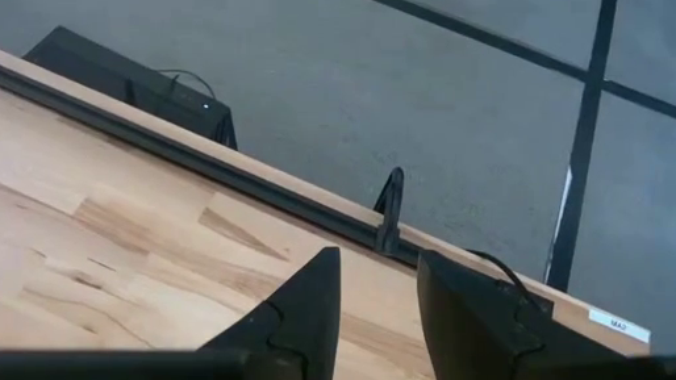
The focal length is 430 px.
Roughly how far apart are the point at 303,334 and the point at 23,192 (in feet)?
1.638

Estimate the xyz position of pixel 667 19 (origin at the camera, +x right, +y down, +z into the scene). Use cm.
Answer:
(164.9, -85.6, 212.3)

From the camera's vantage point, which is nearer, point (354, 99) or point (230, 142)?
point (230, 142)

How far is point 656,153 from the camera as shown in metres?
1.736

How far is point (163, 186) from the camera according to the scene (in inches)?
18.38

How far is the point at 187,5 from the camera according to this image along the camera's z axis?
1.778 m

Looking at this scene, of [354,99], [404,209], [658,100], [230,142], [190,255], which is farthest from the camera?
[658,100]

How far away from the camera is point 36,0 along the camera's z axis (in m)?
1.708

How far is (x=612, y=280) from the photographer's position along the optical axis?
1.463 m

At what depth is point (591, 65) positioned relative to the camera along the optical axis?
1.912 meters

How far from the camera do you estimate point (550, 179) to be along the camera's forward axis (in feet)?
5.283

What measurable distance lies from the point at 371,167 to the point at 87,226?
116.5 centimetres

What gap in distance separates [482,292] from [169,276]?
40.3 centimetres

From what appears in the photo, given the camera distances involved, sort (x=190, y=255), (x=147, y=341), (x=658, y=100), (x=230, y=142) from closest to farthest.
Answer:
(x=147, y=341) → (x=190, y=255) → (x=230, y=142) → (x=658, y=100)

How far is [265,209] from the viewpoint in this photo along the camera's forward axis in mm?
470

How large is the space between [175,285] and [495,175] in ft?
4.556

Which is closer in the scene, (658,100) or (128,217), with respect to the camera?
(128,217)

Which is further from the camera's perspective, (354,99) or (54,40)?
(354,99)

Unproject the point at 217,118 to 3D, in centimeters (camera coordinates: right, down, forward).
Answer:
(-26.1, -15.4, 93.0)

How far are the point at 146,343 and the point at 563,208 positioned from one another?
60.71 inches

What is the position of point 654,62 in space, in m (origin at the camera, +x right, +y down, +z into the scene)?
(1.473, -0.594, 1.975)

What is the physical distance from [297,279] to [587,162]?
1868 mm

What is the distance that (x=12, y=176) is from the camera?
0.449 meters
